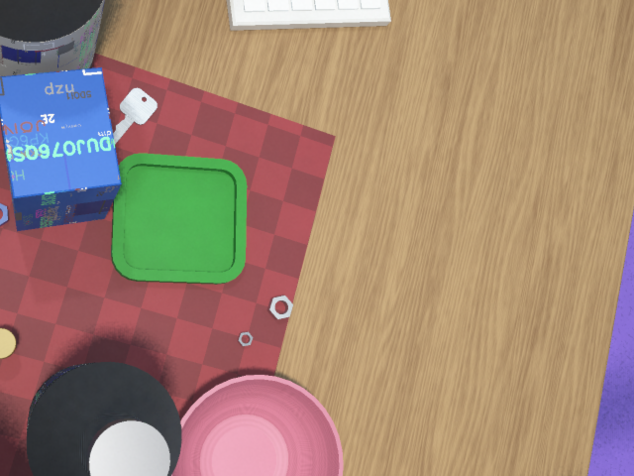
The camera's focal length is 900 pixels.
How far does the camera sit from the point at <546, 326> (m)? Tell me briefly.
Its depth is about 0.739 m.
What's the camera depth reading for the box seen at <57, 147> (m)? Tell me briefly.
I'd estimate 0.512 m.
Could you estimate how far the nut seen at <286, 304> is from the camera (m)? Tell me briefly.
Somewhere near 0.668 m.
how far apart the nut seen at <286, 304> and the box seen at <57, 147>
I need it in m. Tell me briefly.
0.225 m or so.
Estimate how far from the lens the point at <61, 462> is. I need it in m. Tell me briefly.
It's 0.403 m away.
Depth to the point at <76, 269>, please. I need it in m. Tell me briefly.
The camera is 0.631 m from the point at <76, 269>.
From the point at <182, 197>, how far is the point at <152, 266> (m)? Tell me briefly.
Best guess: 0.055 m.
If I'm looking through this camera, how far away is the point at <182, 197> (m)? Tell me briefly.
0.658 m, roughly.
